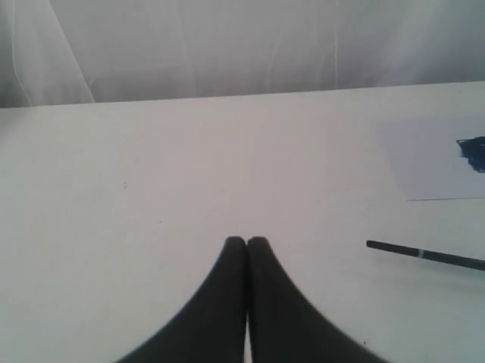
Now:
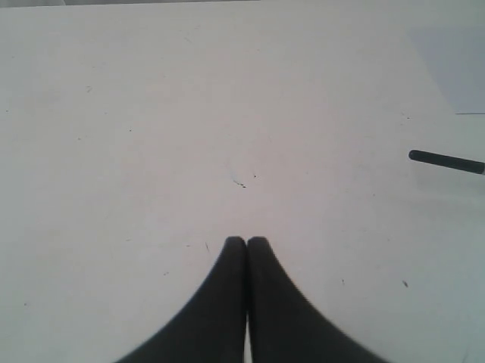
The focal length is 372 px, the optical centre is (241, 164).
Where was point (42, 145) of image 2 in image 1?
[99, 240]
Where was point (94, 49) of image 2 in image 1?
[127, 149]
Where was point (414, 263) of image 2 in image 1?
[367, 327]
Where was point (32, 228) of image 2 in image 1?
[102, 310]
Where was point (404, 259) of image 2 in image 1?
[360, 324]
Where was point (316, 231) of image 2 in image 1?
hidden
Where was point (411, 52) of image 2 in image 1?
[373, 145]
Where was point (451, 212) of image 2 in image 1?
[394, 287]
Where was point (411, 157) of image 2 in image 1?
[367, 245]
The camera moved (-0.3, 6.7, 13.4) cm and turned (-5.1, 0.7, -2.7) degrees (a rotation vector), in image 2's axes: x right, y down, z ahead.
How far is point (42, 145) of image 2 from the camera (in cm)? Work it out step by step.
Same point in image 1: (99, 240)
Lens distortion: small
With the camera's turn undone = (99, 240) rotated by (5.1, -0.7, 2.7) degrees = (93, 200)
Disparity in y = 200 - 145 = 55 px
Pixels from centre = 200 - 164 = 36 px
Depth = (focal length * move down - pixels from centre * move ahead) / disparity = (372 * 6.7 - 36 * 13.4) / 55 = (2492.4 - 482.4) / 55 = 2010 / 55 = 36.5 cm
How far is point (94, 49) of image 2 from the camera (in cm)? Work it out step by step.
Same point in image 1: (127, 149)
Lens distortion: small
With the camera's turn undone = (127, 149) rotated by (5.1, -0.7, 2.7) degrees = (123, 110)
Disparity in y = 110 - 49 = 61 px
Pixels from centre = 110 - 164 = -54 px
Depth = (focal length * move down - pixels from centre * move ahead) / disparity = (372 * 6.7 - (-54) * 13.4) / 61 = (2492.4 - (-723.6)) / 61 = 3216 / 61 = 52.7 cm
